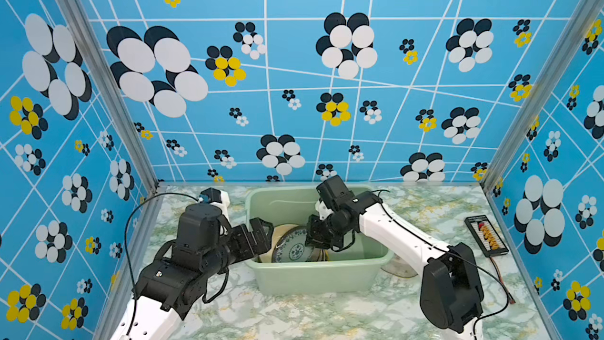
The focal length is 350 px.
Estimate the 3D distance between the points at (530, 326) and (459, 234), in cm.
31.0
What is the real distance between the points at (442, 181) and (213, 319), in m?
0.916
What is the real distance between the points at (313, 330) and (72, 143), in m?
0.754
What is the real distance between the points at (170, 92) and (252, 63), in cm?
25.4
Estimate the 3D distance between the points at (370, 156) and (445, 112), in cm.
26.4
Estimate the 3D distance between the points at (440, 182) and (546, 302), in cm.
49.6
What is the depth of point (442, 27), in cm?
86.7
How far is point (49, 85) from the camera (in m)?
0.768
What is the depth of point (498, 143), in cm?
113.5
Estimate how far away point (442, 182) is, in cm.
127.3
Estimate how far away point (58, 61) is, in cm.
79.3
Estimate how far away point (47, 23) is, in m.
0.761
